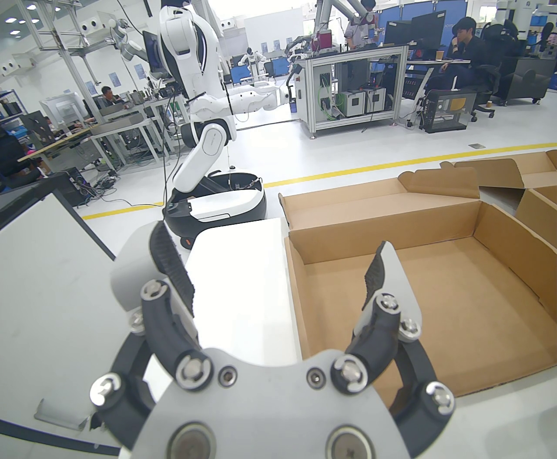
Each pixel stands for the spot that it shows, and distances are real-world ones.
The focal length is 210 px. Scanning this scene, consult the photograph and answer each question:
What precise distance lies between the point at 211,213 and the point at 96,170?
3.531 m

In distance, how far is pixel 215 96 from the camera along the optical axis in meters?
0.966

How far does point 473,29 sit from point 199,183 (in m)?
3.615

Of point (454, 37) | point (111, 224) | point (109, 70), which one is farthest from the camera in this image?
point (109, 70)

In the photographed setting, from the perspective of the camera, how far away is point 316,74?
243.5 cm

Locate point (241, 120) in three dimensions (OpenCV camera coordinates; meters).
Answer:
(-0.586, -2.226, 4.075)

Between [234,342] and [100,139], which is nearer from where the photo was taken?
[234,342]

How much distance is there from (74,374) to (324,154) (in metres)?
2.528

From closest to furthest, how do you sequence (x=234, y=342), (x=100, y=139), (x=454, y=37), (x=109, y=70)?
(x=234, y=342) < (x=454, y=37) < (x=100, y=139) < (x=109, y=70)

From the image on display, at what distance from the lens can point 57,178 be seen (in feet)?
7.693

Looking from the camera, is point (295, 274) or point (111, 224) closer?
point (295, 274)

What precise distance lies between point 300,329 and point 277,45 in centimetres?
570.6

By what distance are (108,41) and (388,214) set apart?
4.360m

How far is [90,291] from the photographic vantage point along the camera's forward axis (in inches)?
16.75

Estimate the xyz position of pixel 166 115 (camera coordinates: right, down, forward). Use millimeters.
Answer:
(-1585, -1779, 3076)

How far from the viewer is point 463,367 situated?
0.204 metres

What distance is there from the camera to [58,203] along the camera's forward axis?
0.392 metres

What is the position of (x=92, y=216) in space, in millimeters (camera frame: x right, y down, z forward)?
(-2019, -181, 2268)

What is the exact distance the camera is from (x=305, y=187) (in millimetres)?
1932

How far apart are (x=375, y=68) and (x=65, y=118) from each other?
468.1 centimetres

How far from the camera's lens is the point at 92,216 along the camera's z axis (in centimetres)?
228.4

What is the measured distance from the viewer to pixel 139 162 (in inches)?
131.20

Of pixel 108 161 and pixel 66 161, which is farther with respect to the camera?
pixel 108 161
